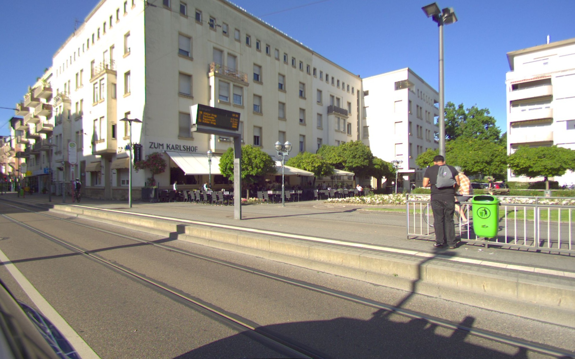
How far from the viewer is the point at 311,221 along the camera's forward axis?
986 cm

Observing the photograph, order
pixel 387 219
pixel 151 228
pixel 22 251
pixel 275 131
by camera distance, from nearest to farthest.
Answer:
pixel 22 251, pixel 151 228, pixel 387 219, pixel 275 131

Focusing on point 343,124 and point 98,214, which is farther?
point 343,124

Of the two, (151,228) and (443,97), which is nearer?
(443,97)

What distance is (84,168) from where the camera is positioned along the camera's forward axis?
3333 cm

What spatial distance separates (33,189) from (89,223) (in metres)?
58.4

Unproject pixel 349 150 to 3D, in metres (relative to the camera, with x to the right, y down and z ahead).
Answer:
(7.30, -3.00, 32.94)

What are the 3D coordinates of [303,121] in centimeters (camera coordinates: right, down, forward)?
(264, -718, 3838)

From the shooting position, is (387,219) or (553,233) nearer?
(553,233)

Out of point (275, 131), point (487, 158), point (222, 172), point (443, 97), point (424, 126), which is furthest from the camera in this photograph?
point (424, 126)

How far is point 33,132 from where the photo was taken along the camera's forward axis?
5526 centimetres

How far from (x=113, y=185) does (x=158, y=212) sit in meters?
16.3

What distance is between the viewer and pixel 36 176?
53381mm

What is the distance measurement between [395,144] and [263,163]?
31599 mm

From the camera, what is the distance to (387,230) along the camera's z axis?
778cm

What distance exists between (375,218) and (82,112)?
35245mm

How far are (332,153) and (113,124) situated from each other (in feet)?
73.8

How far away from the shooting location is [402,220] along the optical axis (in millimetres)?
10984

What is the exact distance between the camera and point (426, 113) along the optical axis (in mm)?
53362

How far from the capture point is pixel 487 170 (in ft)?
94.6

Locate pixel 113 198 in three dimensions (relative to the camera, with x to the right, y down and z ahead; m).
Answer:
(-15.09, 1.70, 26.57)

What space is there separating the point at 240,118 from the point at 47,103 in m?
53.8

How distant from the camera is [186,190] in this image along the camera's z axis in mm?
25285
